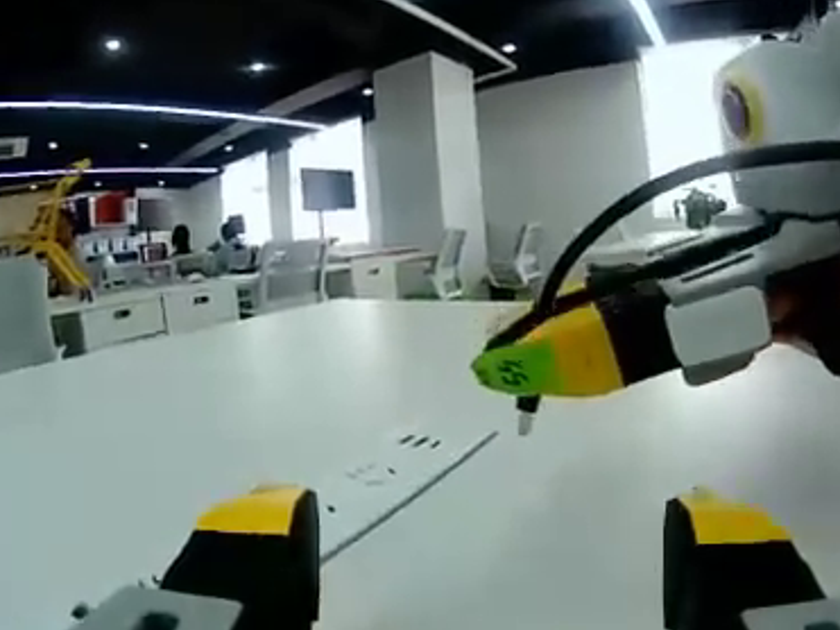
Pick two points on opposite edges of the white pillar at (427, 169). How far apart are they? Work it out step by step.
True size ~ 93.6 cm
Endpoints: (376, 174), (477, 166)
Size in the image = sqrt((477 - 376)**2 + (174 - 166)**2) = 101 px
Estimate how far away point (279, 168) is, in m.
5.775
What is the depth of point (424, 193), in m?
4.064
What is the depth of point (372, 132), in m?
5.577
